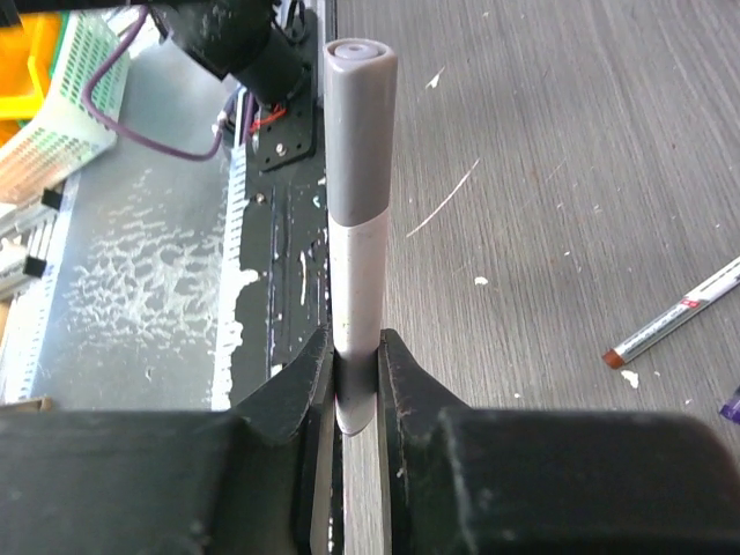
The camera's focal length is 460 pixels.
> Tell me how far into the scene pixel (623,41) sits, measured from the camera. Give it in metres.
0.312
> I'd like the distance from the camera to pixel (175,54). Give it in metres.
0.667
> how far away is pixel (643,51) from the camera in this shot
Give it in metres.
0.302
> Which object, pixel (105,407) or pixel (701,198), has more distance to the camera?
pixel (105,407)
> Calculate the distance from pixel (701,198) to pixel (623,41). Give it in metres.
0.131
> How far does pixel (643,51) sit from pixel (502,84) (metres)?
0.094
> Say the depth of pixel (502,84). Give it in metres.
0.352
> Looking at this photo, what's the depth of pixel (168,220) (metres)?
0.533
